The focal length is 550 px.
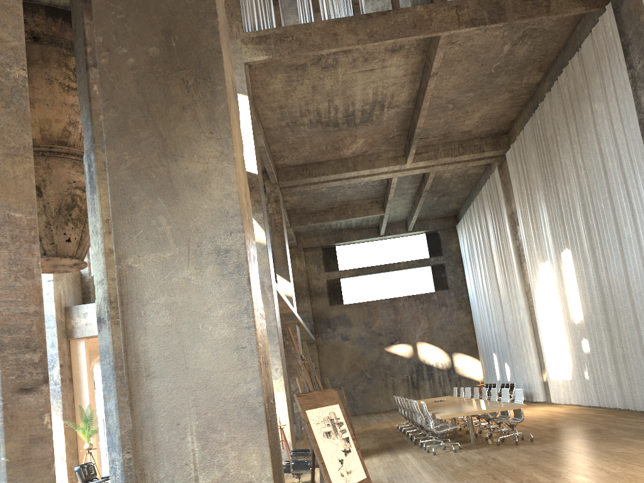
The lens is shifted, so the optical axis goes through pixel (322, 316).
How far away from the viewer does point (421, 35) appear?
1199 cm

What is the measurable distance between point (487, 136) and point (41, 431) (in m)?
18.6

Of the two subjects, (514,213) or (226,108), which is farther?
(514,213)

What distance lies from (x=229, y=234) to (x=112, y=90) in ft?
5.42

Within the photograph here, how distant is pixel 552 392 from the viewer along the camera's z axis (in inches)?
702

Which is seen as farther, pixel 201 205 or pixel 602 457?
pixel 602 457

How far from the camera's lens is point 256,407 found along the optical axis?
4350 millimetres

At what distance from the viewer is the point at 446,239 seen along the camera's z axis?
2846 centimetres

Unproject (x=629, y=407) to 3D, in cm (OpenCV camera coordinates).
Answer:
(729, 217, 1312)

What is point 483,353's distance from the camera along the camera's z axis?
2594cm

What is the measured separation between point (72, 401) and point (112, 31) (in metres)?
8.90

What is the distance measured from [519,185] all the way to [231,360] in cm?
1619

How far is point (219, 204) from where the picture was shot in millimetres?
4569

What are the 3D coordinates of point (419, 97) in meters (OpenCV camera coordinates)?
(2.71, -6.12, 15.44)

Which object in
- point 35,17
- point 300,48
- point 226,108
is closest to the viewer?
point 226,108

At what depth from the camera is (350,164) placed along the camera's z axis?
19.3m

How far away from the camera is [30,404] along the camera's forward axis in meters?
3.79

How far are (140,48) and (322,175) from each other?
1485cm

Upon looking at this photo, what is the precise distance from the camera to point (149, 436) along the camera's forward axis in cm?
436

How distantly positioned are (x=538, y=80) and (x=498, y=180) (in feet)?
15.9

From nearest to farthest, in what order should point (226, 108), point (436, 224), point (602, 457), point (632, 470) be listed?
point (226, 108) → point (632, 470) → point (602, 457) → point (436, 224)

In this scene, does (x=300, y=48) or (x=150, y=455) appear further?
(x=300, y=48)

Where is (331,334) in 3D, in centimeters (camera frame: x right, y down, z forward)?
(46, 92, 2812)
